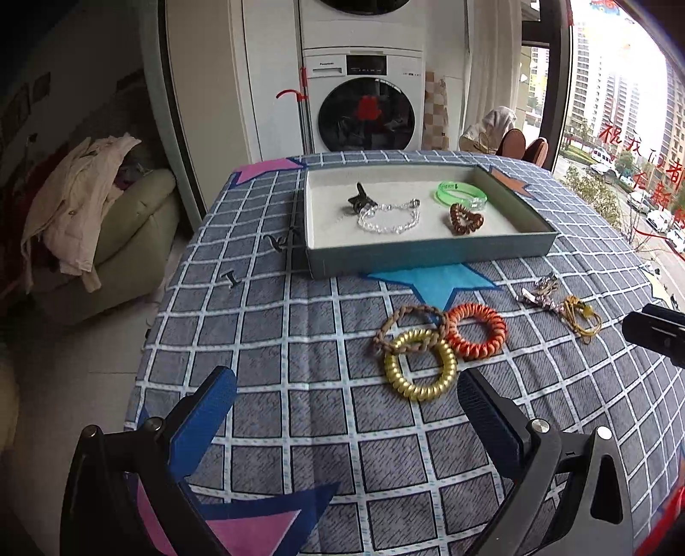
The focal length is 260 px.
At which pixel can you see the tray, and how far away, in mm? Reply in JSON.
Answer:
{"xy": [428, 253], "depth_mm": 234}

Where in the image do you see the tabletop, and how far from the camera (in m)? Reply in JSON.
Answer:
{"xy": [266, 325], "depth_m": 0.212}

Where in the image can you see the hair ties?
[474, 329]

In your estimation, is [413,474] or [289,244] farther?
[289,244]

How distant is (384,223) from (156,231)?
34.56 inches

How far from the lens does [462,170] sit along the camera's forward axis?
38.1cm

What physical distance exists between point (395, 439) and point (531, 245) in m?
0.25

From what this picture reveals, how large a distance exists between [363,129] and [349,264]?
1.21m

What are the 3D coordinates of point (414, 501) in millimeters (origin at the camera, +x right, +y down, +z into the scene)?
(40, 121, 114)

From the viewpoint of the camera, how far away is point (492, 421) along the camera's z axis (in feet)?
0.24

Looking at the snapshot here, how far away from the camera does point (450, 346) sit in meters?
0.18

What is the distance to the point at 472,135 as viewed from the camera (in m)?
0.90

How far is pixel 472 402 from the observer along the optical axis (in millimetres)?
90

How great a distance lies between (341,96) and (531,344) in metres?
1.29

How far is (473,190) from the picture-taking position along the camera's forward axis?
35.0 centimetres

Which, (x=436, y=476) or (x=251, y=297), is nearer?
(x=436, y=476)

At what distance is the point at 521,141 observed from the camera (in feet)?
2.34

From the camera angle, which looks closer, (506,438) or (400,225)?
(506,438)

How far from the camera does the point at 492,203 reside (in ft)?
1.12

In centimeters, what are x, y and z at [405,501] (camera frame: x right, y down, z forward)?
(3.4, 12.1, 11.5)
